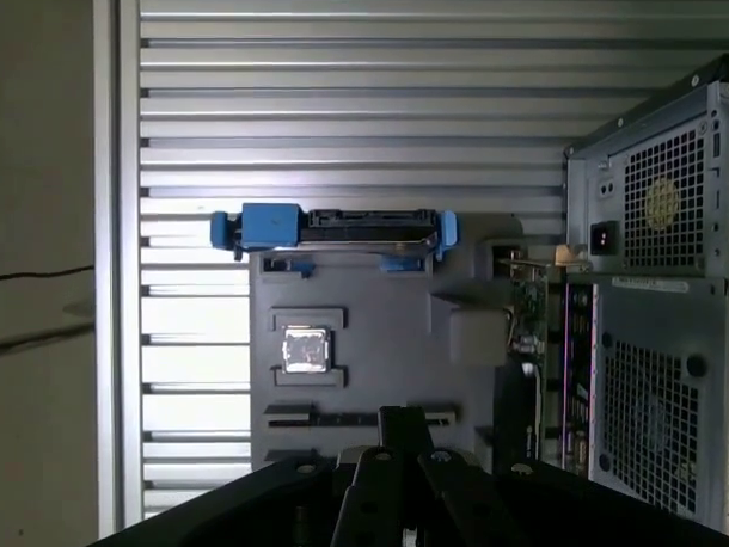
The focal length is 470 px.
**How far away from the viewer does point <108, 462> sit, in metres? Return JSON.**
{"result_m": 0.378}

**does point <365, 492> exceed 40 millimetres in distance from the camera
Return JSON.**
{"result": true}

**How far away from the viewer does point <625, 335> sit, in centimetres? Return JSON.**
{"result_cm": 28.7}

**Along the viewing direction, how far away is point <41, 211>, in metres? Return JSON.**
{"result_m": 1.193}

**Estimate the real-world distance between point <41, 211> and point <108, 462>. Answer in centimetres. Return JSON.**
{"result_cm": 106.5}

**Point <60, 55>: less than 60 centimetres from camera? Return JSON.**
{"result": false}

